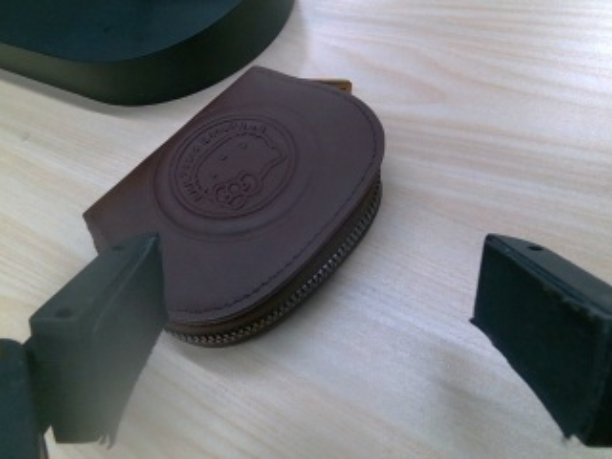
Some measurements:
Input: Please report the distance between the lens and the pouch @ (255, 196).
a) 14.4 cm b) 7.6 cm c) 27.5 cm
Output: a
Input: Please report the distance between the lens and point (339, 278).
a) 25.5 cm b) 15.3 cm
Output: b
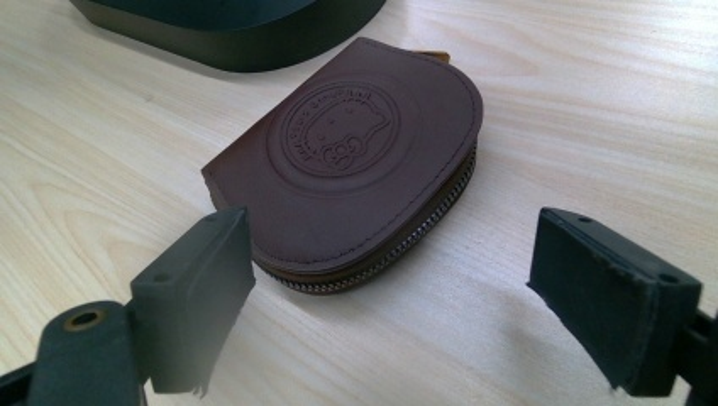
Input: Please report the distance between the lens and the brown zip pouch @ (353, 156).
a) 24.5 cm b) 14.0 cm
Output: b
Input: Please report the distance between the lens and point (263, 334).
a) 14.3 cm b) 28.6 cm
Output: a
